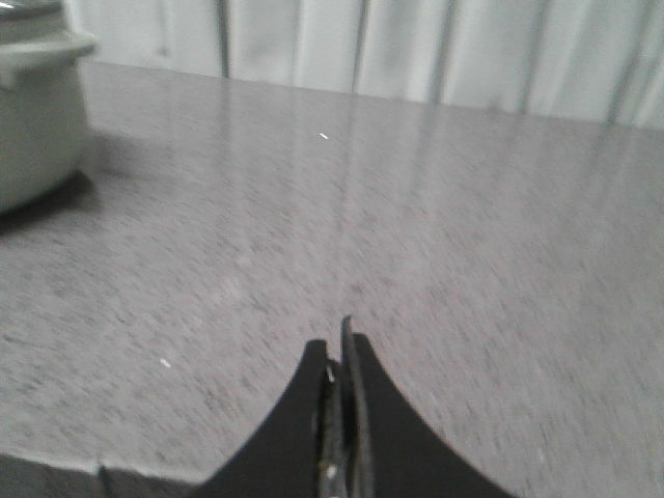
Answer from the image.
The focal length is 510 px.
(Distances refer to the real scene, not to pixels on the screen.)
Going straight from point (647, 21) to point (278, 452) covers 0.77 m.
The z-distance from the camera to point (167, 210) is 0.39 m.
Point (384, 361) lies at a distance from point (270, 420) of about 0.19 m.
